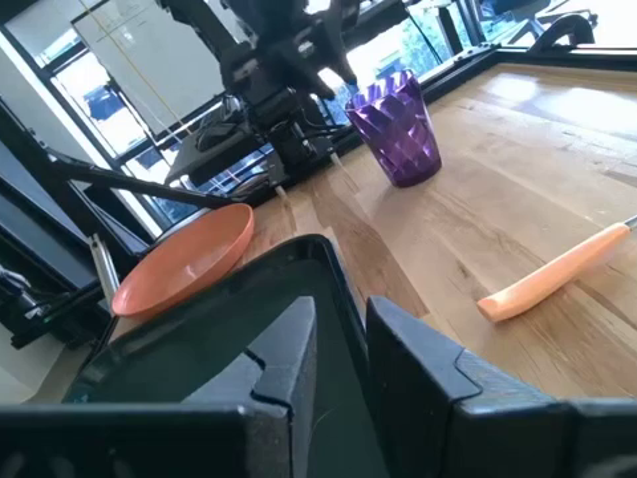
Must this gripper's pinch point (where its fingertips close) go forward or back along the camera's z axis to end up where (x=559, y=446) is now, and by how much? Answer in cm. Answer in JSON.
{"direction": "back", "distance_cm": 6.9}

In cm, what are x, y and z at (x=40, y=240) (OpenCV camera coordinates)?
(-158.1, 1.1, 237.0)

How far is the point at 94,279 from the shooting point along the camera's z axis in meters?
0.789

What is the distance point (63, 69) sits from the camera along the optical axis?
9.720ft

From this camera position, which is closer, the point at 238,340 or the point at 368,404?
the point at 368,404

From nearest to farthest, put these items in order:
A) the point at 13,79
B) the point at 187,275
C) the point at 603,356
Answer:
the point at 603,356 → the point at 187,275 → the point at 13,79

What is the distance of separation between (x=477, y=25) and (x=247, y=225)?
3.135m

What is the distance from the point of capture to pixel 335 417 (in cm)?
29.4

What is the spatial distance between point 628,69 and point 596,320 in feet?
1.203

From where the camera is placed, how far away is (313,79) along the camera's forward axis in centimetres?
44.7

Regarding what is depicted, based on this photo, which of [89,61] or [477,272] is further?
[89,61]

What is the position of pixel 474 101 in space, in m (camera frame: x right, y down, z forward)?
(0.227, -0.200, 0.635)

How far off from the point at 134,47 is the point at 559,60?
290.1 cm

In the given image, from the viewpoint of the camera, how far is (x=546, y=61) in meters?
0.605

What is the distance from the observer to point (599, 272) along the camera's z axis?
285mm

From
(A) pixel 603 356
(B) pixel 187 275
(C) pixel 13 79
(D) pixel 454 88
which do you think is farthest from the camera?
(C) pixel 13 79

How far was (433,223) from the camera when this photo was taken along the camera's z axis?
431 mm

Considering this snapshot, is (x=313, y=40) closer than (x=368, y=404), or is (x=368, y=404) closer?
(x=368, y=404)

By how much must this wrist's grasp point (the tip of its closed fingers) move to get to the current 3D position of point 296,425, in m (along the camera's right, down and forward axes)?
(-0.010, 0.008, -0.046)

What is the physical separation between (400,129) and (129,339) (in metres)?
0.416

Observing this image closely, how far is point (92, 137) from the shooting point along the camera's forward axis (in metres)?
3.146

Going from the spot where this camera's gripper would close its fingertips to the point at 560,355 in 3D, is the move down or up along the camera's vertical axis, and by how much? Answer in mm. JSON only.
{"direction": "down", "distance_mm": 48}

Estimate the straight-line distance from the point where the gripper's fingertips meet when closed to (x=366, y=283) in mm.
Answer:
301

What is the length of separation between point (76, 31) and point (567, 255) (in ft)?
11.041

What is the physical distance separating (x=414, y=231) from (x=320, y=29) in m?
0.236

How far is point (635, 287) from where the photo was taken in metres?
0.263

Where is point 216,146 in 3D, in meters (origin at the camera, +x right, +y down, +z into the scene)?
(-0.244, -0.221, 1.024)
